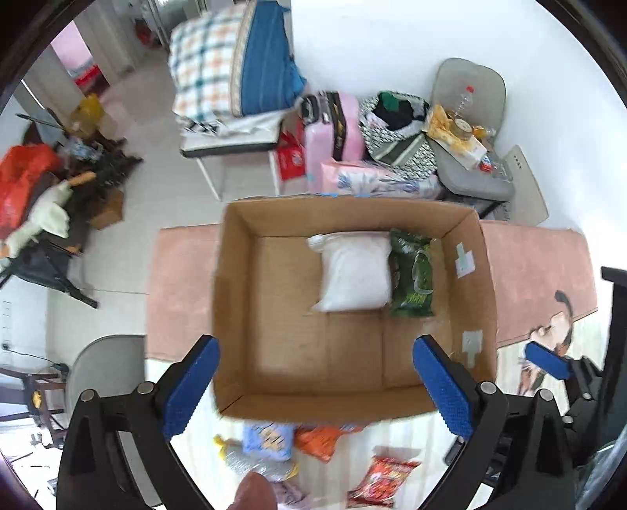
Could you check if the grey chair at pixel column 468, row 176 is closer to the camera than 41 cm? (Y/N)

N.

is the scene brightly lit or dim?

brightly lit

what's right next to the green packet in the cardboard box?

a white bag

What depth would a depth sensor at the camera report for the pink suitcase at pixel column 333, row 130? Report lengths in centimetres.

73.4 cm.

What distance is there between the box at pixel column 243, row 243 and the grey chair at pixel column 468, row 176? Report lengths in centimetres.

87.5 cm.

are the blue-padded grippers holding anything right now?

no, they're empty

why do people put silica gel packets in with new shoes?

to absorb moisture

